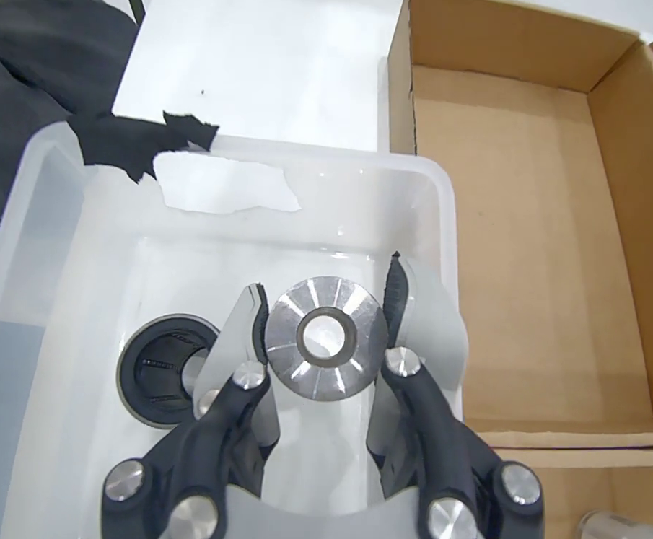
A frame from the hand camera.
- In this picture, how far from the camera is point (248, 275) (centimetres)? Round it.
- 25 cm
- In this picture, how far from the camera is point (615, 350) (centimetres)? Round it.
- 25 cm
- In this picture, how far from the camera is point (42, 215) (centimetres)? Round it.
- 16 cm
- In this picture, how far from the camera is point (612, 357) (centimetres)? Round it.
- 24 cm
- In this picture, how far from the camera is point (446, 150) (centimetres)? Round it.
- 29 cm
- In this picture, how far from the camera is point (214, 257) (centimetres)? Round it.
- 25 cm
